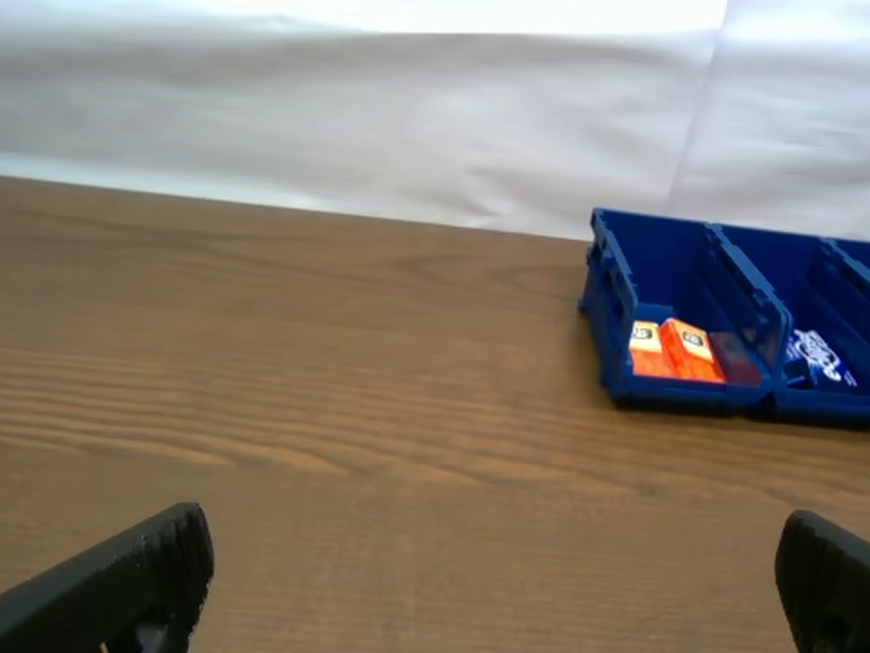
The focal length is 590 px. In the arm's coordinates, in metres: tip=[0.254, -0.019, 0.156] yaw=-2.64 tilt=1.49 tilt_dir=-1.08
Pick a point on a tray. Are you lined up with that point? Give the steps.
Tray: pixel (858, 311)
Going straight down, the gripper lands: below the picture
Offset right in the picture ≈ 0.280 m
Offset up in the picture ≈ 0.317 m
Picture right, in the arm's axes = (cos(yaw), sin(yaw)) = (cos(-2.64), sin(-2.64)) = (-0.877, -0.481)
Picture up, in the arm's axes = (-sin(yaw), cos(yaw)) = (0.481, -0.877)
Move = offset right × picture right + offset up × picture up = 0.280 × (-0.877, -0.481) + 0.317 × (0.481, -0.877) = (-0.093, -0.413) m
Goal = tip + move = (0.254, -0.019) + (-0.093, -0.413) = (0.161, -0.432) m
Length of the move = √((-0.093)² + (-0.413)²) = 0.423 m
Lined up (within 0.02 m)? 0.423 ≥ 0.02, so no
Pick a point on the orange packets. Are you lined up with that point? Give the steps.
Orange packets: pixel (676, 349)
Going straight down, the gripper lands: below the picture
Offset right in the picture ≈ 0.143 m
Offset up in the picture ≈ 0.282 m
Picture right, in the arm's axes = (cos(yaw), sin(yaw)) = (cos(-2.64), sin(-2.64)) = (-0.877, -0.481)
Picture up, in the arm's axes = (-sin(yaw), cos(yaw)) = (0.481, -0.877)
Move = offset right × picture right + offset up × picture up = 0.143 × (-0.877, -0.481) + 0.282 × (0.481, -0.877) = (0.010, -0.316) m
Goal = tip + move = (0.254, -0.019) + (0.010, -0.316) = (0.264, -0.335) m
Length of the move = √(0.010² + (-0.316)²) = 0.316 m
Lined up (within 0.02 m)? 0.316 ≥ 0.02, so no
